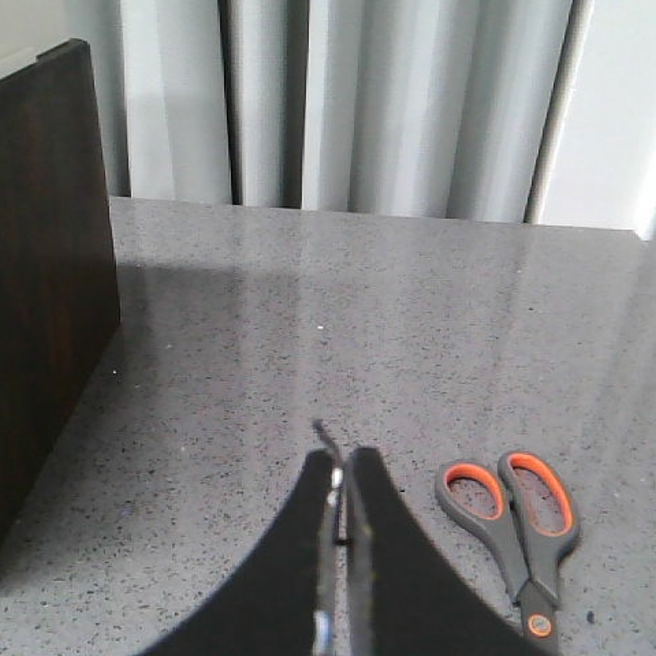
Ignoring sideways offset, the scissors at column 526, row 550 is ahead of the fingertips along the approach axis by 18.7 centimetres.
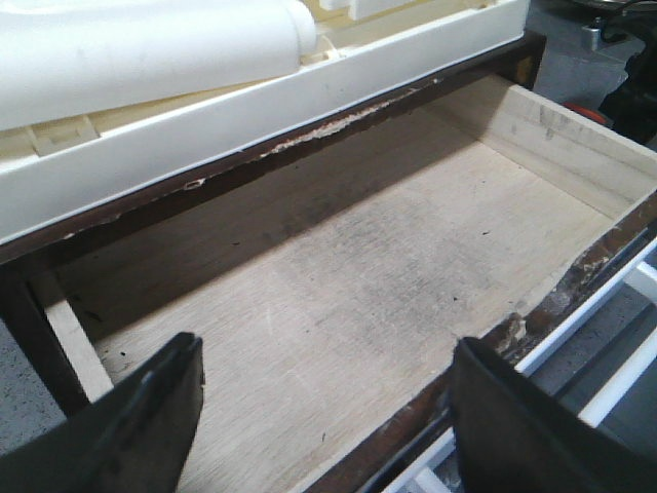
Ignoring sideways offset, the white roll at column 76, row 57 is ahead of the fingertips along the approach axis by 8.1 centimetres.
